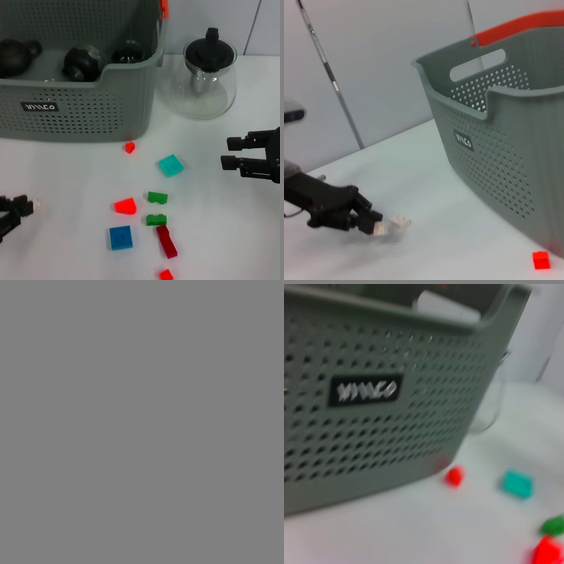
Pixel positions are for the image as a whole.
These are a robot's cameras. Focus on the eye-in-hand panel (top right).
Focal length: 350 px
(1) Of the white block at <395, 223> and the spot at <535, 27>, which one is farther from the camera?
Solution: the spot at <535, 27>
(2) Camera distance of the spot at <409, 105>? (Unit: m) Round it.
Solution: 0.88 meters
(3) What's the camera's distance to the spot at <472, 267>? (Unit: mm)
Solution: 412 millimeters
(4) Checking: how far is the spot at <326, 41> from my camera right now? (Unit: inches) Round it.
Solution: 30 inches
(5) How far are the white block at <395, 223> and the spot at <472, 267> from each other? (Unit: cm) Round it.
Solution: 16 centimeters
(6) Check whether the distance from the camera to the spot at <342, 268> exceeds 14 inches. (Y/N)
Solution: Y
